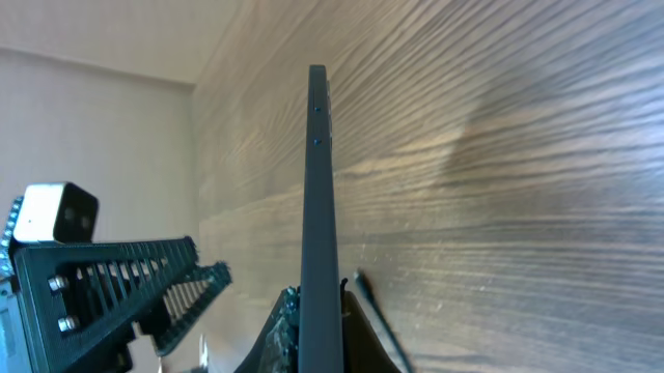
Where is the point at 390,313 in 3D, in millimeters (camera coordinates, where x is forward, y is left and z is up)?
(312, -57, -119)

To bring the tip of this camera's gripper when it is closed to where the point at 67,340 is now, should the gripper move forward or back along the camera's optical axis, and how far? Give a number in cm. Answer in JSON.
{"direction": "forward", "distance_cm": 5.9}

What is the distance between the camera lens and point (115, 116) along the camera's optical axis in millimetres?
893

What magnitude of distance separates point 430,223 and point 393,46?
0.162 meters

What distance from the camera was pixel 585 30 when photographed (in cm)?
18.4

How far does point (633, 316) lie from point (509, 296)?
0.062 m

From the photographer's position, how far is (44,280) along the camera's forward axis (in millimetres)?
160

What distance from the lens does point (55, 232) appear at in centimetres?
21.3

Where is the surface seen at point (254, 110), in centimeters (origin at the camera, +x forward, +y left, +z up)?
(57.6, 12.7, 12.8)

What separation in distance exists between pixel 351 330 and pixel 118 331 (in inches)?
5.88

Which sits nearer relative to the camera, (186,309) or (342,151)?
(186,309)

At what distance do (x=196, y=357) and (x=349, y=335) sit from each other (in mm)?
1029

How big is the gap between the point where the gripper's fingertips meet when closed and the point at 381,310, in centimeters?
24.8

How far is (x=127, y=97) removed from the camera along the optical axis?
0.913 metres

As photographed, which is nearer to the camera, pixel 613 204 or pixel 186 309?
pixel 613 204

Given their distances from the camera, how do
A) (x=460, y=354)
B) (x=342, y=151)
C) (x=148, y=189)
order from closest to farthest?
(x=460, y=354) < (x=342, y=151) < (x=148, y=189)

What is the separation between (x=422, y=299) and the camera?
280 mm

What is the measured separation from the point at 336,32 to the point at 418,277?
274 millimetres

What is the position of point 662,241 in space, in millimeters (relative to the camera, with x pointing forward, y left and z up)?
(160, -160, -27)

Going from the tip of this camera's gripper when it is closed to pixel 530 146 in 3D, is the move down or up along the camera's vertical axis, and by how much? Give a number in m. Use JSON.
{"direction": "up", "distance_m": 0.059}

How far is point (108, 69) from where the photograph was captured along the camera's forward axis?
891 millimetres

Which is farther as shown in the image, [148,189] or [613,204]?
[148,189]

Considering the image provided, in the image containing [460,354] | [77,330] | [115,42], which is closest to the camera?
[77,330]

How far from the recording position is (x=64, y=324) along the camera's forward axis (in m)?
0.157

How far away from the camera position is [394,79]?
0.303 m

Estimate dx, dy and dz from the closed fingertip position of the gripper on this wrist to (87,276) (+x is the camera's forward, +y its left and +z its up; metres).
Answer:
(0.077, 0.124, -0.012)
